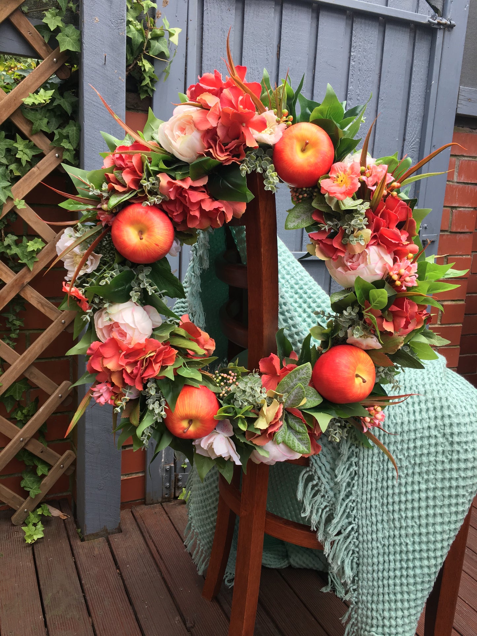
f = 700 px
The overall length of the white peony flower at pixel <126, 322> works out to 7.4 centimeters.
The span of the pink blossom flower at pixel <195, 204> along its longest direction is 9.0 centimeters.
As far as I can tell, the pink blossom flower at pixel <195, 204> is 74.5 centimeters from the camera.
The distance between the lens and the white peony flower at pixel <126, 322> is 75.3 centimeters.
Width-wise, the floral wreath comes in at 45.7 centimeters.
For the artificial red apple at pixel <303, 154>, the width is 7.0 centimeters.
